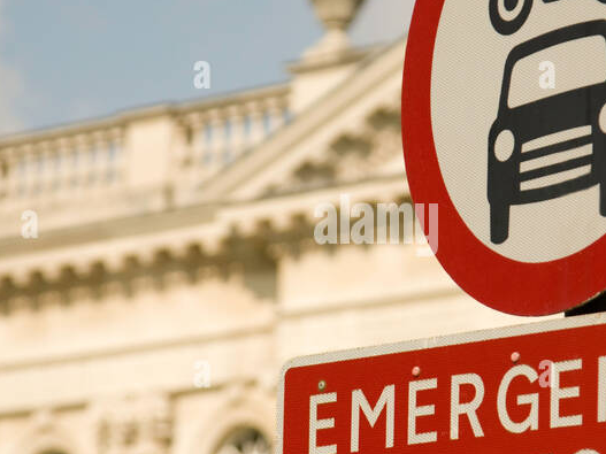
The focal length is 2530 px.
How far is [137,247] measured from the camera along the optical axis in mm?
30321

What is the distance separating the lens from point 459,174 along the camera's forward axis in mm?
3734

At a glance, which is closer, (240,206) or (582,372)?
(582,372)

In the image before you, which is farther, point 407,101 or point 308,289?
point 308,289

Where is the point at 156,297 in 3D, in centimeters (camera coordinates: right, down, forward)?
(-176, 85, 3057)

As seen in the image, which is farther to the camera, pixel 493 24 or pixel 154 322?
pixel 154 322

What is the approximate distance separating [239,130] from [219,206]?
1.82 m

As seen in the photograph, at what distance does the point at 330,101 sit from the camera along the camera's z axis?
28.3 m

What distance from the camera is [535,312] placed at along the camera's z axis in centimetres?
349

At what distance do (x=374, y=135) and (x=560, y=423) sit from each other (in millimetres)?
24928

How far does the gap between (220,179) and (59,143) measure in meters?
3.92

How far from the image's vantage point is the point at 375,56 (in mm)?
28268

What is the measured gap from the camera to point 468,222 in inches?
145

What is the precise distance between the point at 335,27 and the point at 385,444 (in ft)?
88.4

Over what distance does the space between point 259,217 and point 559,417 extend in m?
25.4

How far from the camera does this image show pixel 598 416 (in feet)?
11.0

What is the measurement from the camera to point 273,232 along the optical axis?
1141 inches

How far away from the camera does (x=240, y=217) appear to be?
29.0 metres

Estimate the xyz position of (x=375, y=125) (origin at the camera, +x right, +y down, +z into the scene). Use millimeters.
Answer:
(810, -1131, 28283)

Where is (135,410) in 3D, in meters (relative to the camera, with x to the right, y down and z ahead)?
(-2.01, 2.20, 30.23)

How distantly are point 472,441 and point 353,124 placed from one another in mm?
24720
